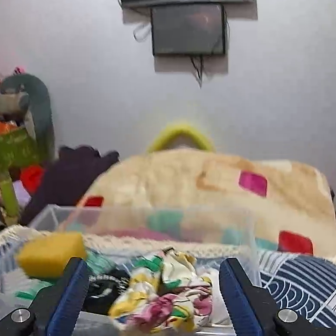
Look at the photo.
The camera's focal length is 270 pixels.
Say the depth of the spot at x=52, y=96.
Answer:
Around 1663 millimetres.
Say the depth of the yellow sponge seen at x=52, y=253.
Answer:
Around 212 millimetres.
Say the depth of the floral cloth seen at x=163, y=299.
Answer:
Around 158 millimetres.
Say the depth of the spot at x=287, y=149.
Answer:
Around 1458 millimetres.
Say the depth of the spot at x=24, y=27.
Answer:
Around 1509 millimetres.
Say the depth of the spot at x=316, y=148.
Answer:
Around 1409 millimetres.
